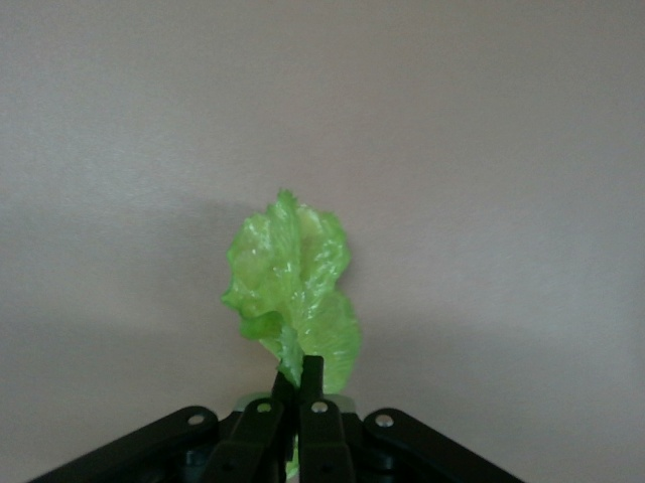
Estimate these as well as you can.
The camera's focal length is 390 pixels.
Q: Ranking pixel (552, 405) and pixel (255, 333) by distance from the camera, which comes out farther? Reply in plain English.
A: Pixel (552, 405) is more distant.
Q: Please tell me the depth of pixel (605, 379) as seen from the camera. Report lengths in centimetres. Round it. Reply in plain English.
A: Somewhere near 26 cm.
Q: So how far away from us is pixel (392, 309) in this picture? Report lengths in centimetres. Round it. Reply in plain English.
A: About 24 cm.
